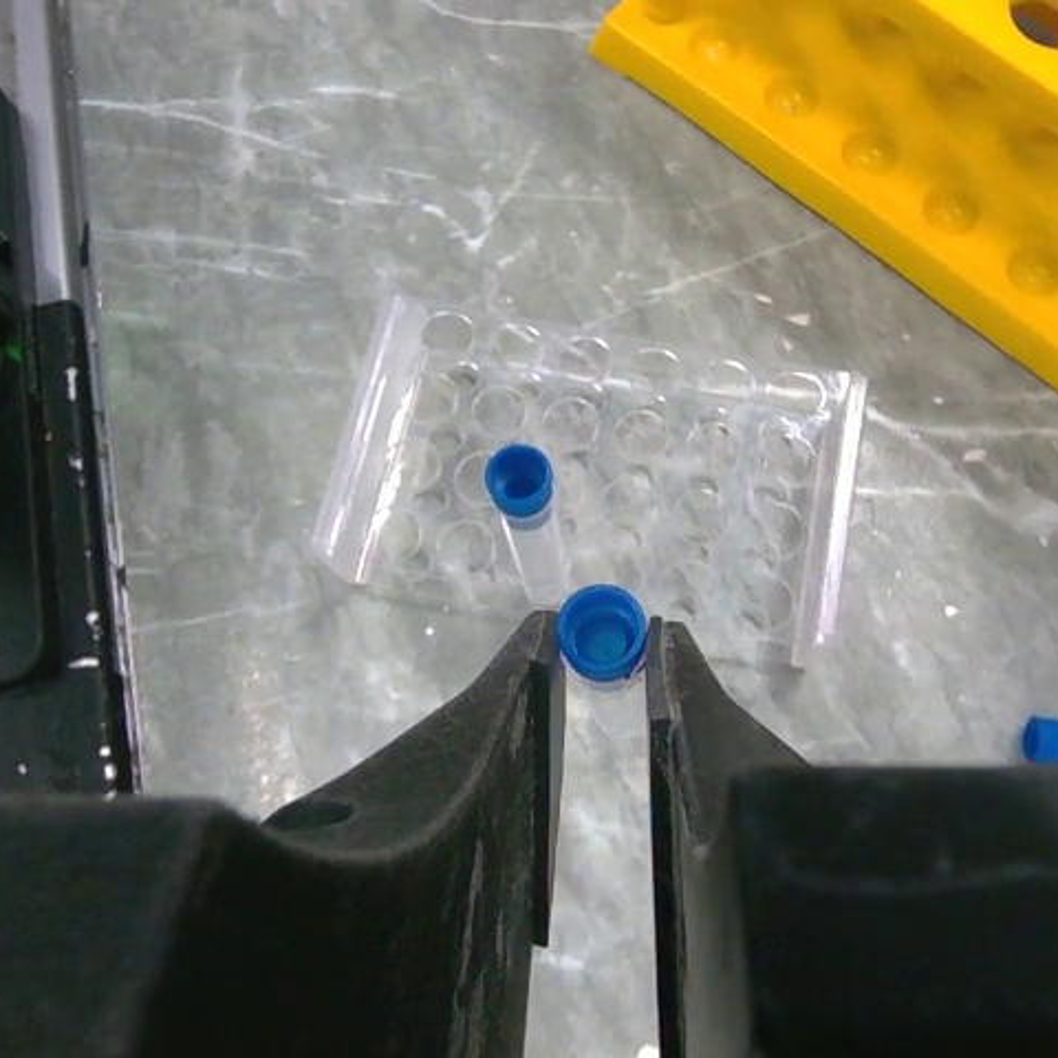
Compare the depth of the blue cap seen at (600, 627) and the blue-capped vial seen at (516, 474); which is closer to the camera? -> The blue cap is nearer.
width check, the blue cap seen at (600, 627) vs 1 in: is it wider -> Nope
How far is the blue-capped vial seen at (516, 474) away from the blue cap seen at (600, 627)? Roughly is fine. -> I get 0.06 m.
